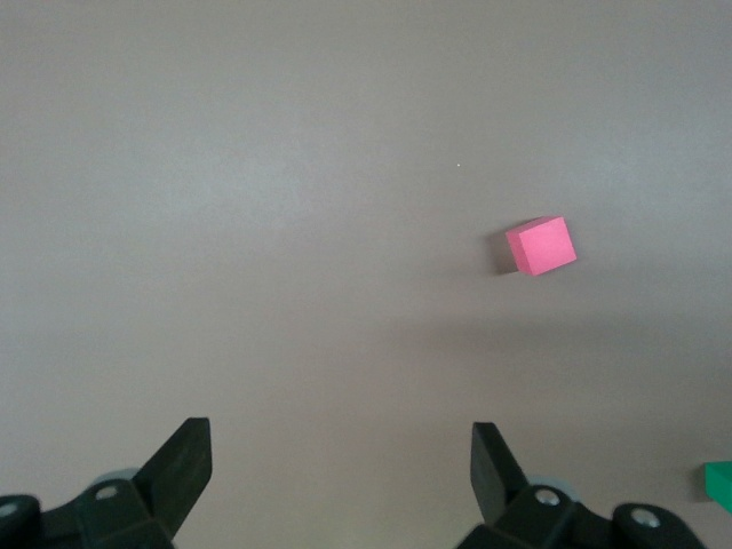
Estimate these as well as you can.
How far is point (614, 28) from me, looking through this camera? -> 58 centimetres
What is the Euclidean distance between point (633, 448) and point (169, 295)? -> 72 centimetres
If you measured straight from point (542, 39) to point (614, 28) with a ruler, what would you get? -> 9 centimetres
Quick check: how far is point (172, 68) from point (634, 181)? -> 65 centimetres
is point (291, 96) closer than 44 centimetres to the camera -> No
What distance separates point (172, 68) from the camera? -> 60 centimetres
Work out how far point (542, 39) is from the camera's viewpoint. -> 58 centimetres
